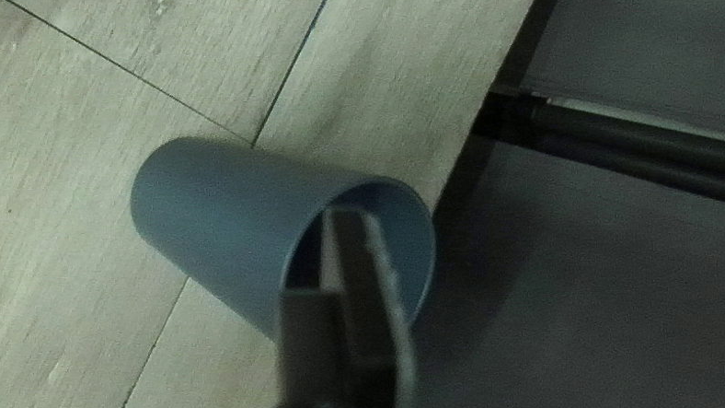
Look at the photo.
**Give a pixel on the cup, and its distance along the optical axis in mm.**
(234, 215), 440 mm

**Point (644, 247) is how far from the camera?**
671 mm.

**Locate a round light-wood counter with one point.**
Round light-wood counter not found.

